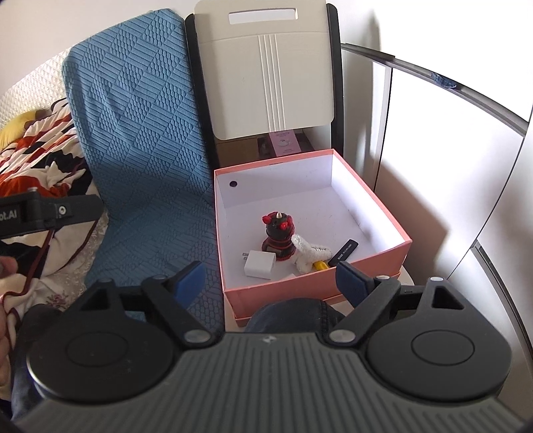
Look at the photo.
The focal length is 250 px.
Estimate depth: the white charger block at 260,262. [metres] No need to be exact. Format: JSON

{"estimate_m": 0.45}

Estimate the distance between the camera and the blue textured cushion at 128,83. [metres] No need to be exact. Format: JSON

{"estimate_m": 0.44}

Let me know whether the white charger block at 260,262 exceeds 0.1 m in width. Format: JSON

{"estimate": false}

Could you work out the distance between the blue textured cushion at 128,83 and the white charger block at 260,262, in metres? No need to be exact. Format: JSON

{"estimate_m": 0.49}

